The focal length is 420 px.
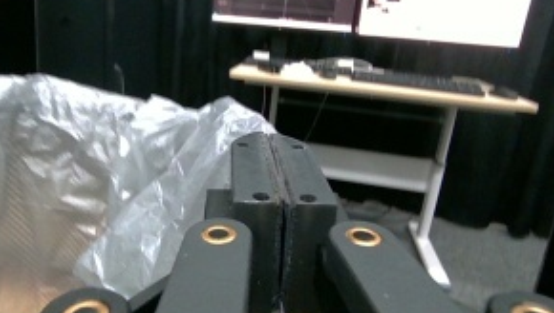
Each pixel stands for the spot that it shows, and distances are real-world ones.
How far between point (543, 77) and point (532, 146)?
308mm

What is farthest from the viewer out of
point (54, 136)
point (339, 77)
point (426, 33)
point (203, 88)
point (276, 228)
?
point (203, 88)

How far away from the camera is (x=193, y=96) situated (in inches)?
83.53

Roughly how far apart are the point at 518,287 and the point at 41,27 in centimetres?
200.0

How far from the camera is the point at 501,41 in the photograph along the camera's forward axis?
156.5cm

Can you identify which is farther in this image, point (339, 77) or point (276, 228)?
point (339, 77)

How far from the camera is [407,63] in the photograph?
1.93m

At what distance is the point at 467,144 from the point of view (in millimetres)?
2005

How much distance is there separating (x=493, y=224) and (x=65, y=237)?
7.487ft

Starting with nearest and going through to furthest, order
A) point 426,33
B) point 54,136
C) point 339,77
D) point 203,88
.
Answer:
point 54,136, point 339,77, point 426,33, point 203,88

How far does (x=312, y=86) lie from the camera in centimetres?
142.9

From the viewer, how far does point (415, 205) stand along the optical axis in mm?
2155

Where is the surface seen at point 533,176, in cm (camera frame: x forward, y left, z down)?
(201.0, -115.0, 8.7)

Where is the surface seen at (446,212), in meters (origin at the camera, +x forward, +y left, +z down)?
(2.129, -0.812, 0.271)

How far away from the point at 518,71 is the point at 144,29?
1.63m

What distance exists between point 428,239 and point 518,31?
946 mm

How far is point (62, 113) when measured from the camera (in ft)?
0.74

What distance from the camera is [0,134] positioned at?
0.694ft

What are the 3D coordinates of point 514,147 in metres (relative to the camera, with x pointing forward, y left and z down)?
(2.003, -1.068, -0.042)

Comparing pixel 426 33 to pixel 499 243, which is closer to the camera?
pixel 426 33

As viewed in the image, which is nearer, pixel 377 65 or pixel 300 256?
pixel 300 256

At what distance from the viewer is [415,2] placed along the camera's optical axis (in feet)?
5.36

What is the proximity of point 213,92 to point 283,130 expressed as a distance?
416 mm
